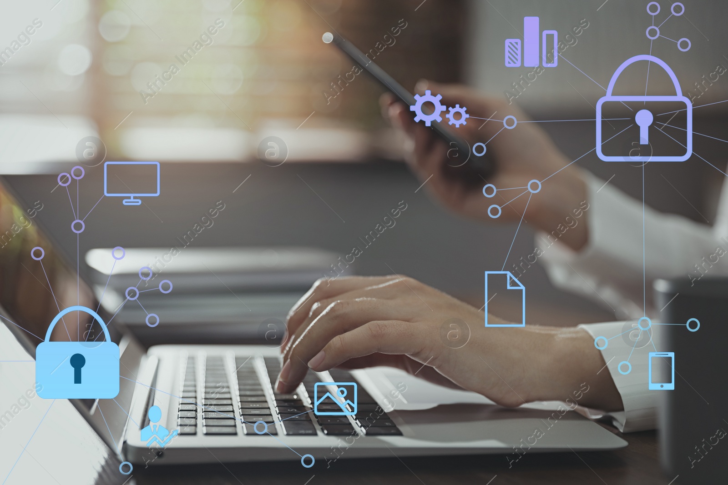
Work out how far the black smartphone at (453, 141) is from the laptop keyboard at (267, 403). 0.191m
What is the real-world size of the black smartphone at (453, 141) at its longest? 0.131m
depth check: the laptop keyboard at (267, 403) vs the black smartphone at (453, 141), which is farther The black smartphone
